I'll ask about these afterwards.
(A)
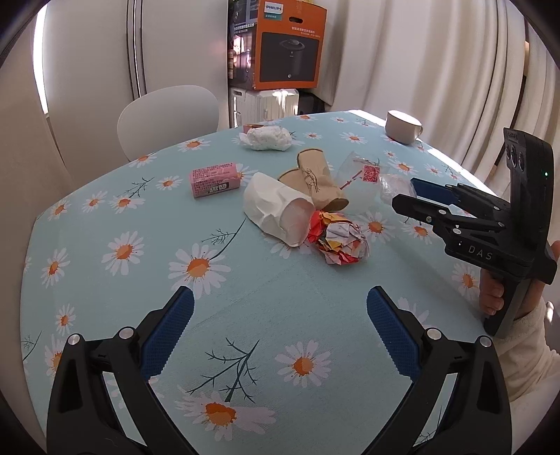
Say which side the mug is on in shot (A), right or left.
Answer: Right.
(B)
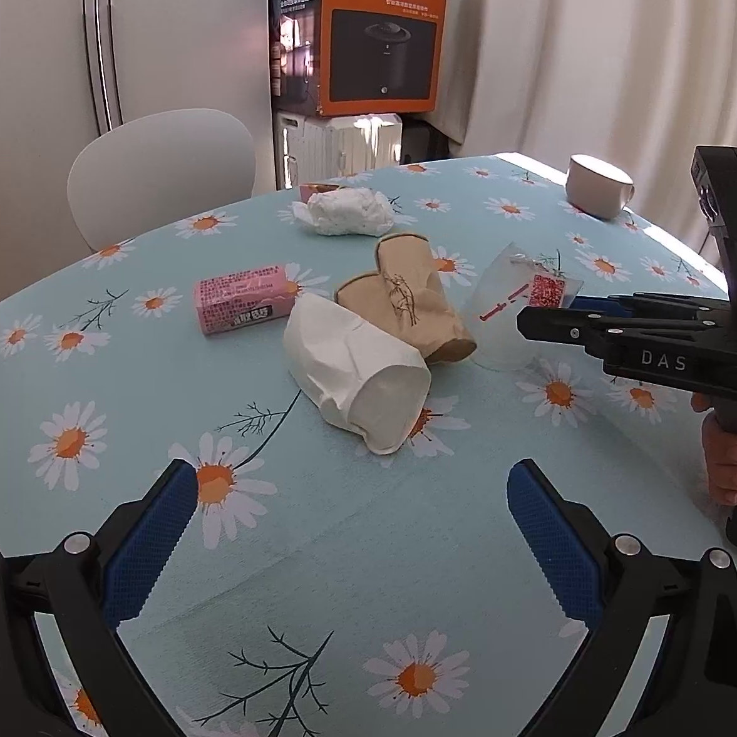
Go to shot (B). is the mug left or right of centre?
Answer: Right.
